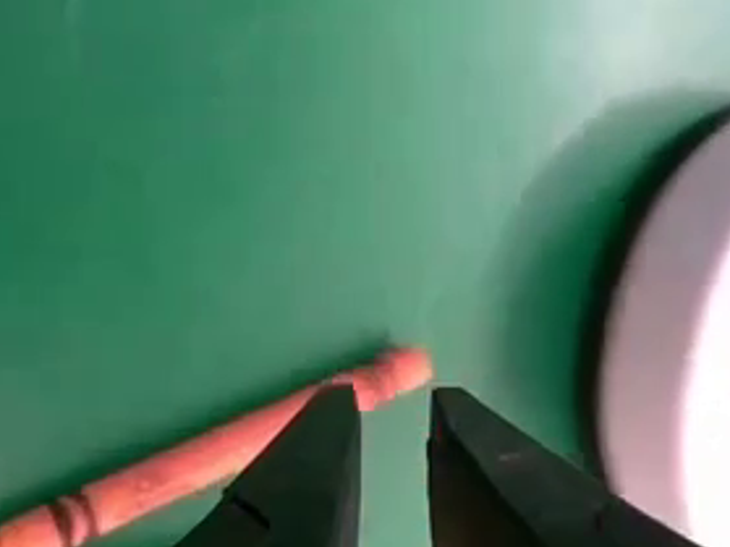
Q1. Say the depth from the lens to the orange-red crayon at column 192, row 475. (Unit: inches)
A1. 5.9 inches, roughly.

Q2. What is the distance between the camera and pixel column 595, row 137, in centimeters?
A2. Depth: 19.4 centimeters.

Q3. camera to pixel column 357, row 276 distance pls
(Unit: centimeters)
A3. It's 16.5 centimeters away.

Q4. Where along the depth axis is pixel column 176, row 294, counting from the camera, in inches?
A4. 5.7 inches, roughly.

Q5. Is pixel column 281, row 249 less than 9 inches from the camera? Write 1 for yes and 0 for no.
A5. 1

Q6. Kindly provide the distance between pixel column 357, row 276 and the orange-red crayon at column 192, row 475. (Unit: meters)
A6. The distance is about 0.048 meters.

